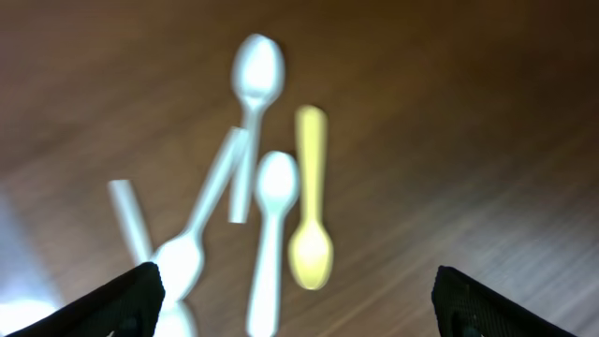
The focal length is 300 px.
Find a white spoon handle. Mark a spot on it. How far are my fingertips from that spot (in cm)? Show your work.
Where the fingertips would meet: at (296, 279), depth ≈ 9.5 cm
White spoon handle: at (260, 324), depth ≈ 26.1 cm
Forward = object depth - fingertip depth = 26.1 - 9.5 = 16.6 cm
Right of the fingertips ≈ -3.1 cm
Down from the fingertips ≈ 10.1 cm
Total distance = sqrt(forward^2 + right^2 + down^2) = sqrt(16.6^2 + (-3.1)^2 + 10.1^2) = 19.7 cm
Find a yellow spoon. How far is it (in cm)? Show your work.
Pixel: (311, 244)
Opposite edges: (310, 106), (310, 288)
Size in pixels = 288 - 106 = 182 px
Actual size ≈ 16.5 cm
Distance = focal length * actual size / size in pixels = 300 * 16.5 / 182 = 27.2 cm
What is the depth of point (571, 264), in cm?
27.9
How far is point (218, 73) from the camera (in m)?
0.288
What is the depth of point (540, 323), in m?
0.061
